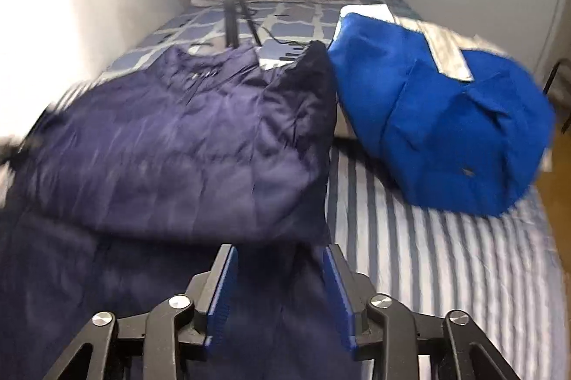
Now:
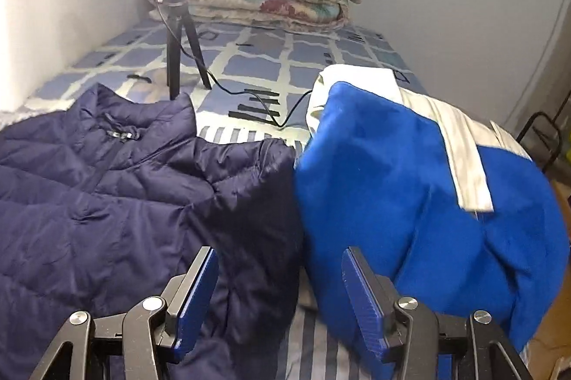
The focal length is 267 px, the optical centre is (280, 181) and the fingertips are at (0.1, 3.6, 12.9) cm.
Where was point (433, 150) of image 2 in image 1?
[418, 46]
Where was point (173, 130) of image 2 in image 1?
[244, 61]
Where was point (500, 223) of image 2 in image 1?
[478, 88]
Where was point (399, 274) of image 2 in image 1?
[393, 111]
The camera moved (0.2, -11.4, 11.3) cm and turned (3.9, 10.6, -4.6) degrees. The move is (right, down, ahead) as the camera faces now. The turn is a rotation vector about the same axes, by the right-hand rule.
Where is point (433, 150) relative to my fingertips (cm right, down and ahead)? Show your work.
Match in image 1: (418, 46)
Lens distortion: too large to triangulate
Estimated depth ≈ 20.1 cm
Right of the camera ≈ 13.1 cm
Down from the camera ≈ -2.7 cm
From the fingertips = (right, down, depth) - fingertips = (13.1, -2.7, 20.1) - (0.1, 3.6, 12.9) = (13.0, -6.3, 7.2) cm
Between the fingers? no
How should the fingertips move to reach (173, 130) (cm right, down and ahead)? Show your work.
Match in image 1: (244, 61)
Lens distortion: too large to triangulate
Estimated depth ≈ 28.2 cm
Right of the camera ≈ -12.2 cm
Down from the camera ≈ -5.9 cm
From the fingertips = (right, down, depth) - fingertips = (-12.2, -5.9, 28.2) - (0.1, 3.6, 12.9) = (-12.3, -9.5, 15.3) cm
Between the fingers? no
